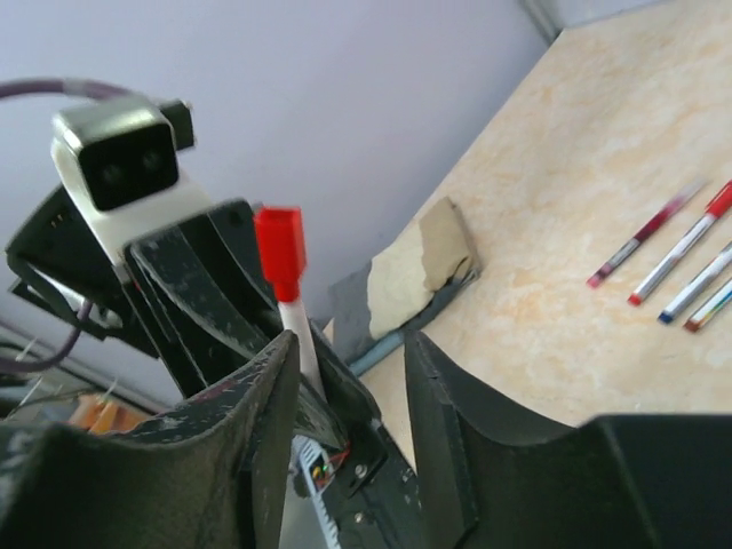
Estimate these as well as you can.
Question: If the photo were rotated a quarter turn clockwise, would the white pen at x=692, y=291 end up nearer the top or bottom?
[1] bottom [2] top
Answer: [1]

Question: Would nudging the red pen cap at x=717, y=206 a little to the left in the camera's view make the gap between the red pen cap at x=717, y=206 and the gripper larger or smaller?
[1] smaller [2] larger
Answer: [1]

